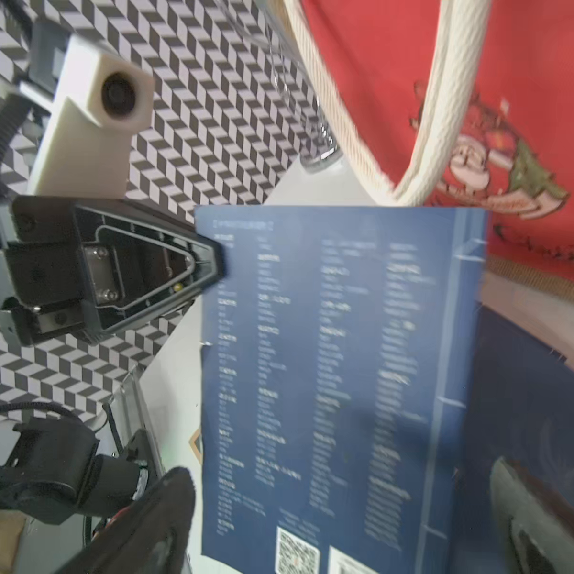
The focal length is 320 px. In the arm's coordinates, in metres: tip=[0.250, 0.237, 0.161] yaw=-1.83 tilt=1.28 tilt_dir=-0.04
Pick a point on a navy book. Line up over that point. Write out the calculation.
Navy book: pixel (335, 347)
Where the gripper would land: (402, 519)
Gap right in the picture ≈ -0.001 m
Gap up in the picture ≈ 0.052 m
Picture right, in the arm's axes = (cos(yaw), sin(yaw)) = (cos(-1.83), sin(-1.83)) = (-0.256, -0.967)
Picture up, in the arm's axes = (-sin(yaw), cos(yaw)) = (0.967, -0.256)
Move = gap right × picture right + gap up × picture up = -0.001 × (-0.256, -0.967) + 0.052 × (0.967, -0.256) = (0.051, -0.012) m
Target = tip + move = (0.250, 0.237) + (0.051, -0.012) = (0.301, 0.225) m
Length of the move = √(0.051² + (-0.012)²) = 0.052 m
Already lined up (within 0.02 m)? 0.052 ≥ 0.02, so no
